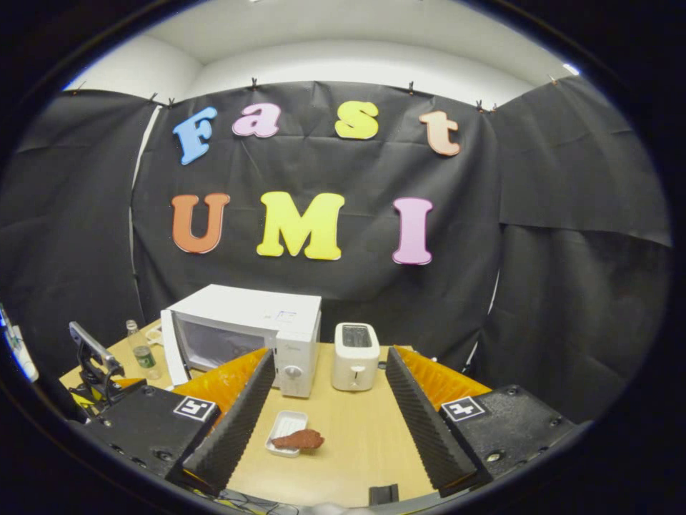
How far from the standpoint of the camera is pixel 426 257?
92.2cm

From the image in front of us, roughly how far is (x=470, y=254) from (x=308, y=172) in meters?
0.814

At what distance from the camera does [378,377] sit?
2.160ft

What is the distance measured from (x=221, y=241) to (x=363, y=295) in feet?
2.206

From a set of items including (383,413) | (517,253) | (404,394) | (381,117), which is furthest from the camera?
(381,117)

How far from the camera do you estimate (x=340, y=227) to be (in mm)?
945

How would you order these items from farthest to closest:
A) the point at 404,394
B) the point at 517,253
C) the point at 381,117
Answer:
the point at 381,117 > the point at 517,253 > the point at 404,394

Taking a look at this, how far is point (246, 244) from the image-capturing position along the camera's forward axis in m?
0.916

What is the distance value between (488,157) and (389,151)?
51.6 centimetres

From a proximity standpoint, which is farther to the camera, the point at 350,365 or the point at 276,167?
the point at 276,167

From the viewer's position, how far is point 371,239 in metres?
0.937

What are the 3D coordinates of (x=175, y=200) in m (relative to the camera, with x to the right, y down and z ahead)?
(-0.788, -0.318, 0.845)

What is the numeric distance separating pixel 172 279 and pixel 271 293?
0.609m

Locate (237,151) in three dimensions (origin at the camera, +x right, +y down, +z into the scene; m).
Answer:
(-0.455, -0.542, 0.838)

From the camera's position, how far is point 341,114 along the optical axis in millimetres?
855

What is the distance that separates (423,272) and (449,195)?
1.296 ft

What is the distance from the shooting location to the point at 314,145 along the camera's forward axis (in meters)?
0.888

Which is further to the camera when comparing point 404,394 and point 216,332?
point 216,332

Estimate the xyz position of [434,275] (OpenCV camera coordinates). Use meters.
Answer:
(0.397, 0.086, 0.932)

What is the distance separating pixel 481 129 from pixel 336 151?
2.589ft

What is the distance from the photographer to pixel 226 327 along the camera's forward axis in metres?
0.494

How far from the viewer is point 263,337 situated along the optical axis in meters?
0.496

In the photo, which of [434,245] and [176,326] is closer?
[176,326]
